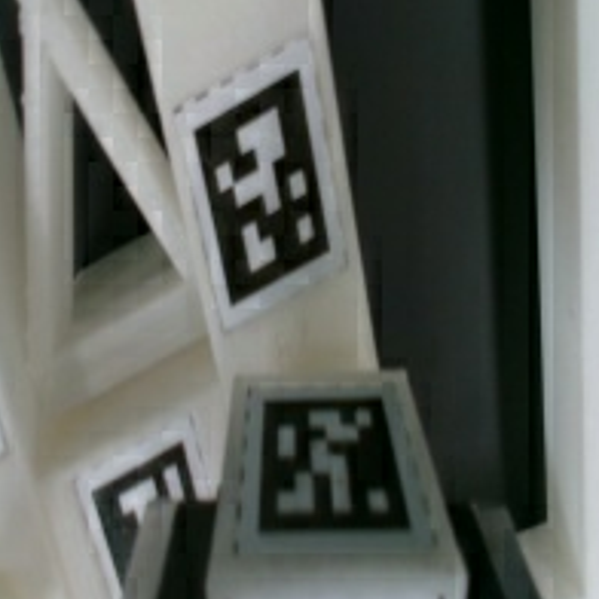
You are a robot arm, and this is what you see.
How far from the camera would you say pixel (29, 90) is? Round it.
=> 9 centimeters
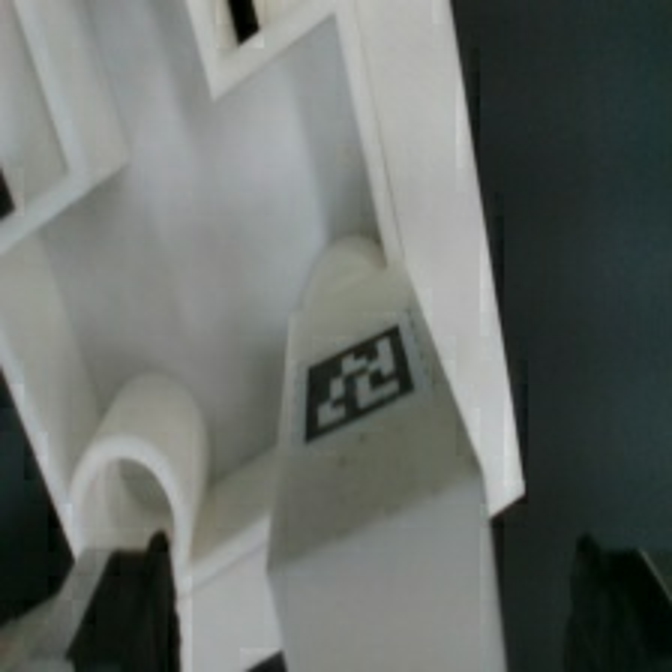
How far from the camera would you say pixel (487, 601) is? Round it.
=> 7 centimeters
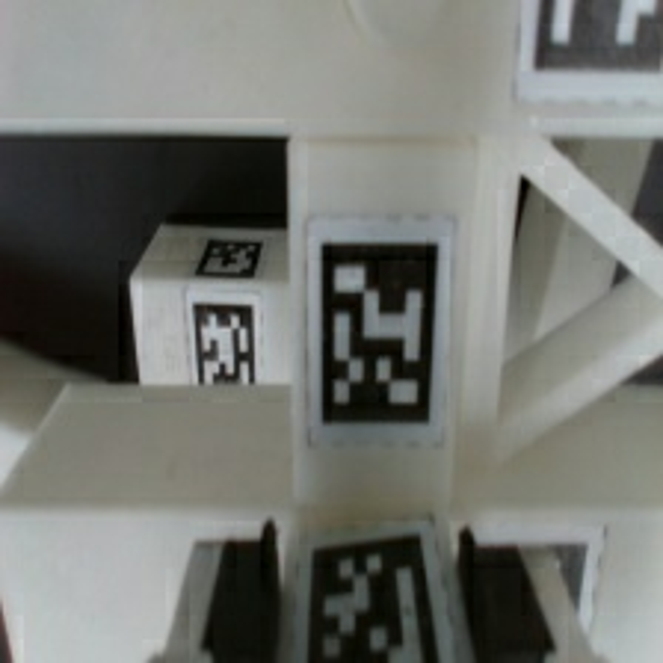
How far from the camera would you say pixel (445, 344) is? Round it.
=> 8 centimeters
